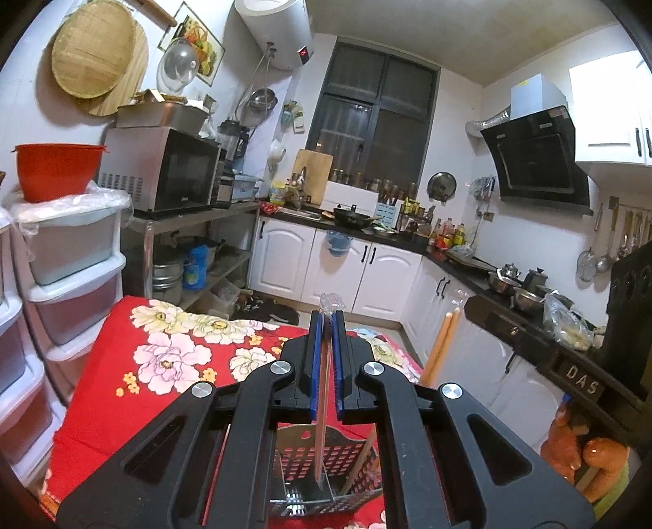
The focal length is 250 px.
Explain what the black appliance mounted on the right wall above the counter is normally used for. It is a range hood, used to draw away smoke and cooking fumes.
How far into the scene is point 224,197, counting from the camera (metres)? Approx. 1.113m.
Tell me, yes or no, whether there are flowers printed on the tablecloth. Yes, large flowers.
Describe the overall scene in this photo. This is a wide-angle view of a cluttered home kitchen with white cabinets, a dark countertop and a dark window. Cookware and utensils hang on the walls, and stacked plastic bins stand on the left. In the foreground, black gripper jaws extend over a floral-covered table holding a basket with utensils.
How far is the microwave at 163,171 from me, looking through this camera (metres)? Approx. 0.595m.
